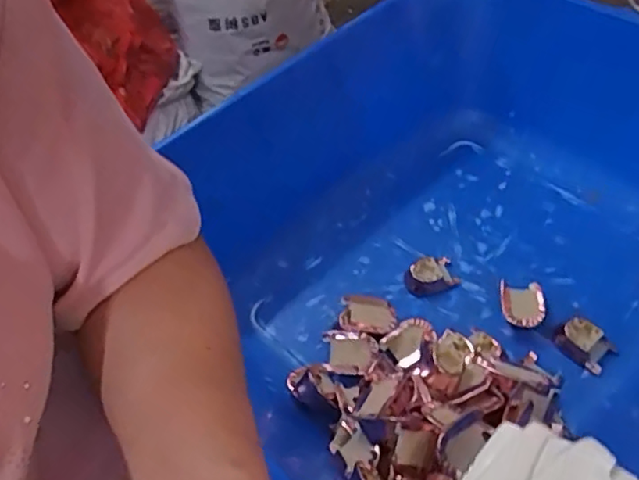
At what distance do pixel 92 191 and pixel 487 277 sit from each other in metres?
0.495

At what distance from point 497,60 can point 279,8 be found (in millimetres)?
680

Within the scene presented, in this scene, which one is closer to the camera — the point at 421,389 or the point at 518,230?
the point at 421,389

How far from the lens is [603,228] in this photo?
68.9 cm

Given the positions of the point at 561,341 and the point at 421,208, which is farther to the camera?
the point at 421,208

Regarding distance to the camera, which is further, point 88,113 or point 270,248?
point 270,248

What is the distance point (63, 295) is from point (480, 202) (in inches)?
21.55

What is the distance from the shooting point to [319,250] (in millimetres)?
702

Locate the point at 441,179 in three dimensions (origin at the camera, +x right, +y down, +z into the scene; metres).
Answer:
(0.152, -0.075, 0.758)

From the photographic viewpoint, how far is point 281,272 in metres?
0.687

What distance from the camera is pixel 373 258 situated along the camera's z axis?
27.27 inches

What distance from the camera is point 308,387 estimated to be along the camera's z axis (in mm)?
525

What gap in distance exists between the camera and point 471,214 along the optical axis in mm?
712

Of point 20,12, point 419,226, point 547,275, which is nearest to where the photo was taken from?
point 20,12

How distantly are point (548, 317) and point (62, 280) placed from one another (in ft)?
1.620

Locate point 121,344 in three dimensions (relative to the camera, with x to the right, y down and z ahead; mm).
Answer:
(-93, 49, 285)

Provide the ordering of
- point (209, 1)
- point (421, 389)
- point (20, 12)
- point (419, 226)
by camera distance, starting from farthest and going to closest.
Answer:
point (209, 1)
point (419, 226)
point (421, 389)
point (20, 12)

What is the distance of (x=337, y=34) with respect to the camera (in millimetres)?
691

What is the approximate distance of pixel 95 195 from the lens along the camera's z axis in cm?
25.9

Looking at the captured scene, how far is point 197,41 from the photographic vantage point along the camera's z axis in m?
1.386

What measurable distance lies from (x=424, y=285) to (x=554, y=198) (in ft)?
0.684

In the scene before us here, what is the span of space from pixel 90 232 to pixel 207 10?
1.190 meters

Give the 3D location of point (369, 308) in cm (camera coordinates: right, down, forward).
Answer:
(5.1, 6.9, 61.3)
